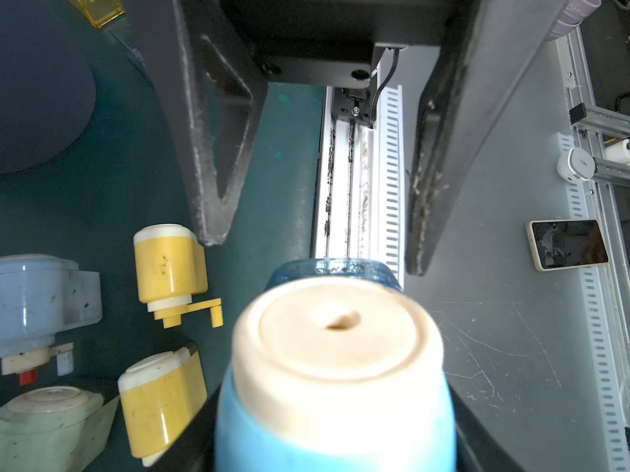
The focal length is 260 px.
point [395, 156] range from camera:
15.8 in.
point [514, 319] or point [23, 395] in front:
Point [23, 395].
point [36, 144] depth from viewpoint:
11.4 in.
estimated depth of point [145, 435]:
8.6 in.
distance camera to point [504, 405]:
14.0 in.
